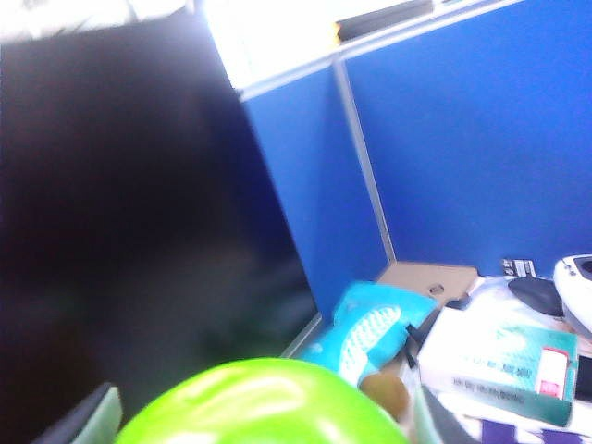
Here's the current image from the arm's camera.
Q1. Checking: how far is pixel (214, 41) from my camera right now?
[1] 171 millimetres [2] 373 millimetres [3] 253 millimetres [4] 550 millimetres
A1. [2]

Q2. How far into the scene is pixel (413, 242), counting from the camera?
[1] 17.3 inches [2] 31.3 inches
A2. [2]

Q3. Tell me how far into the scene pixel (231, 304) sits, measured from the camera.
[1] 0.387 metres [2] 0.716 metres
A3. [1]

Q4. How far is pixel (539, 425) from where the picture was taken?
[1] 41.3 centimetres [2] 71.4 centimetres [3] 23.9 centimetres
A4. [1]

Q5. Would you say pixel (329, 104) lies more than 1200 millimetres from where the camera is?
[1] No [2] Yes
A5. [1]

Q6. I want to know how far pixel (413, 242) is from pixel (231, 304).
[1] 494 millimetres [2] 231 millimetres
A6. [1]

